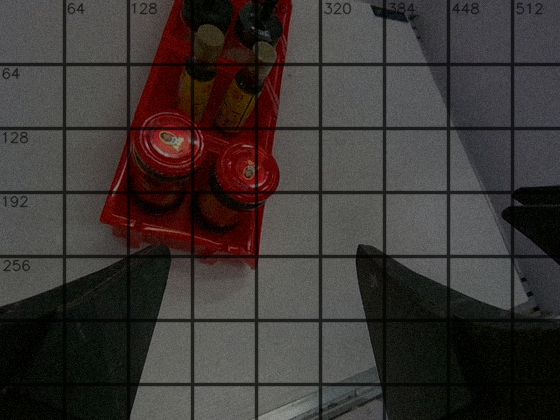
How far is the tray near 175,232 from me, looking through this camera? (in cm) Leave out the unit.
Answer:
34.6
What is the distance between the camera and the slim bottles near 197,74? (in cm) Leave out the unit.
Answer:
38.2
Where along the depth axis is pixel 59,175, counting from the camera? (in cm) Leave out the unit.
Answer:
39.3
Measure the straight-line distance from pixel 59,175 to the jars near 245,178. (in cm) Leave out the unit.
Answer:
22.8
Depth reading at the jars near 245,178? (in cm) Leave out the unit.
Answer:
33.1
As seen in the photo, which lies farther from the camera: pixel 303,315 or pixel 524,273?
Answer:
pixel 524,273
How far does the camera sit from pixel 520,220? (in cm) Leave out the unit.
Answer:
29.7
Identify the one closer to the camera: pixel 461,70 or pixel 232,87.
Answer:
pixel 232,87
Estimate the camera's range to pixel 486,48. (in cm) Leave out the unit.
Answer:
73.3
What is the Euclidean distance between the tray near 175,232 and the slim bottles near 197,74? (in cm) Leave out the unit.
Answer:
17.8
